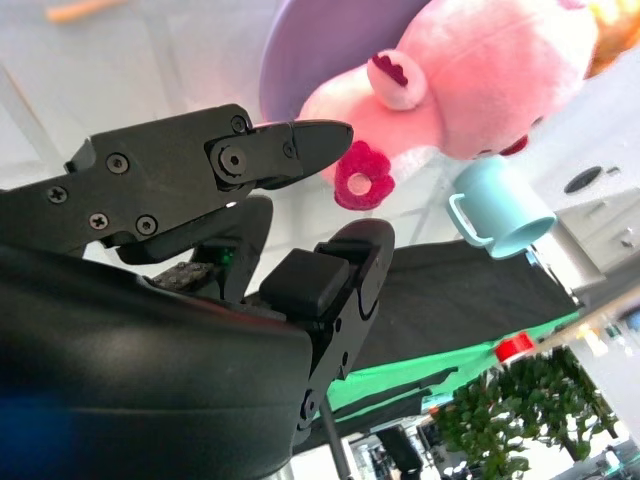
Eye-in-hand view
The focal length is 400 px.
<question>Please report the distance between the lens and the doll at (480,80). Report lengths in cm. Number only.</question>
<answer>19.8</answer>
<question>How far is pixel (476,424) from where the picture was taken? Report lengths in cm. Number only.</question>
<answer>392.7</answer>
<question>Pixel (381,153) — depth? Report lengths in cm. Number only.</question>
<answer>21.2</answer>
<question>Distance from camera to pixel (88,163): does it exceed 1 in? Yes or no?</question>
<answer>Yes.</answer>
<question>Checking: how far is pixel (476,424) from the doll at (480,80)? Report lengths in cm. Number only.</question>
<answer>443.7</answer>
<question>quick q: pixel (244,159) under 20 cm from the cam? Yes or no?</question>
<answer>Yes.</answer>
